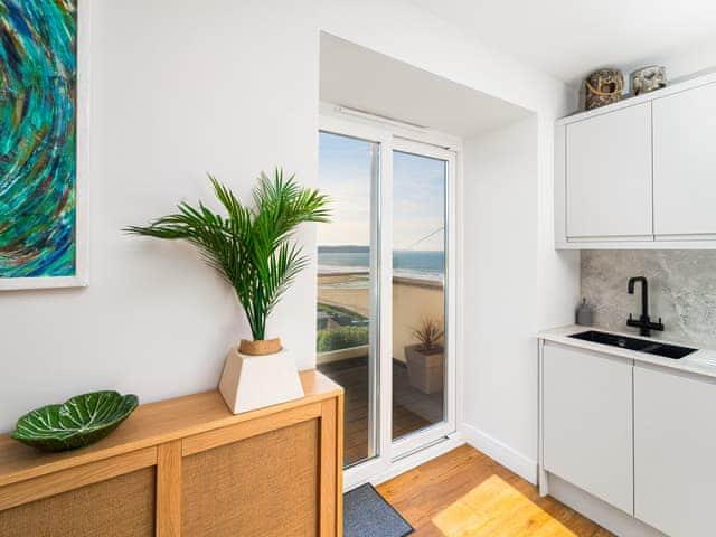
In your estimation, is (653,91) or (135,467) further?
(653,91)

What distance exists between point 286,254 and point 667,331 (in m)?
2.22

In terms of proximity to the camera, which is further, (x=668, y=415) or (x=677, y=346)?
(x=677, y=346)

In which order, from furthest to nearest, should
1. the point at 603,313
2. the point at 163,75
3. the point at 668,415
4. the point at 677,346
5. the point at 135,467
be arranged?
1. the point at 603,313
2. the point at 677,346
3. the point at 668,415
4. the point at 163,75
5. the point at 135,467

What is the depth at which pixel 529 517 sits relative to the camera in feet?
5.83

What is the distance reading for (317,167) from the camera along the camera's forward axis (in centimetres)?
132

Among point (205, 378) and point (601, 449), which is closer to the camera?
point (205, 378)

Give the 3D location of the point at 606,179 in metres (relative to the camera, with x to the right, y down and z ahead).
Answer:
(1.45, -0.52, 1.89)

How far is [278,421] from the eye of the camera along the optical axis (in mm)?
984

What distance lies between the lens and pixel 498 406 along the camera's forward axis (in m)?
2.26

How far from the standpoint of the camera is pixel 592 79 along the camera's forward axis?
200 cm

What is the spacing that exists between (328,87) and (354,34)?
1.16 ft

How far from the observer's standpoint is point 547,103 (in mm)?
2086

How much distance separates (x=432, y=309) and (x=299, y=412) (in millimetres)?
1577

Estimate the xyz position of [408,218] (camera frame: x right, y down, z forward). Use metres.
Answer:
(0.35, -0.35, 2.27)

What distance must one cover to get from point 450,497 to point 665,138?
2274 mm

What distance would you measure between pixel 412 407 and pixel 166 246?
6.35ft

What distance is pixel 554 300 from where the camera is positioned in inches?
83.4

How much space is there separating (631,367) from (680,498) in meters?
0.57

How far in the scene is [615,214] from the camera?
1.86 meters

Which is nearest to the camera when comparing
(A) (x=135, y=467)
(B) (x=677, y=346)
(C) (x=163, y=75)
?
(A) (x=135, y=467)

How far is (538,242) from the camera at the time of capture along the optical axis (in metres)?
2.03

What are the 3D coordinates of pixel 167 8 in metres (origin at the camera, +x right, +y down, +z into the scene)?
(-0.61, -0.83, 1.05)
